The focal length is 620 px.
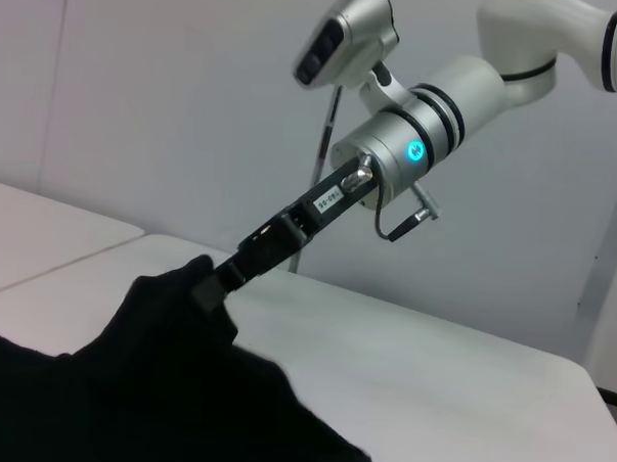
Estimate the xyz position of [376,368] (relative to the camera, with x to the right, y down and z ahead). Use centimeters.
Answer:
(6.5, 13.3, 60.3)

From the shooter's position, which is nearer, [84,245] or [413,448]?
[413,448]

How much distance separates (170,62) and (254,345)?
1.390 feet

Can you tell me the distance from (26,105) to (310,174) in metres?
0.413

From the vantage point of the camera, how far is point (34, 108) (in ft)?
2.872

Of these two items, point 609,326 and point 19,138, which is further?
point 609,326

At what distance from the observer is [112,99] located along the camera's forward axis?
2.782 feet

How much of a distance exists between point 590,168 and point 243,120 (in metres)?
0.435

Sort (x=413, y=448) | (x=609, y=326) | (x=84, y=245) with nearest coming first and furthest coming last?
(x=413, y=448), (x=84, y=245), (x=609, y=326)

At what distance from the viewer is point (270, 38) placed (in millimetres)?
785

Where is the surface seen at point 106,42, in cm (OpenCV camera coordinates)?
(-26.6, -25.0, 83.2)

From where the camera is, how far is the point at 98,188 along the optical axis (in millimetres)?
881

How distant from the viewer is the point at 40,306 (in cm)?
55.5

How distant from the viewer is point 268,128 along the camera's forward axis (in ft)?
2.659

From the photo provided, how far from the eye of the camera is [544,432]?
559 millimetres

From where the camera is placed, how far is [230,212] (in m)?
0.844

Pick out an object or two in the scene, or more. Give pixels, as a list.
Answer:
- sleeve (171, 304)

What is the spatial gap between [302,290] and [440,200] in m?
0.211
